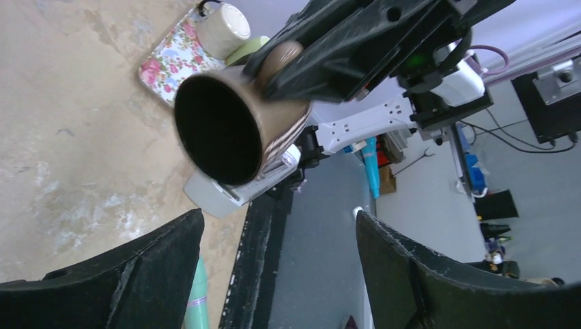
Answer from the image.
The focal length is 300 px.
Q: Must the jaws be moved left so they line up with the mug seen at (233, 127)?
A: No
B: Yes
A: B
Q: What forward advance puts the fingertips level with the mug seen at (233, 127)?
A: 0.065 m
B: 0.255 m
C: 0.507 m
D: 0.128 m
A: A
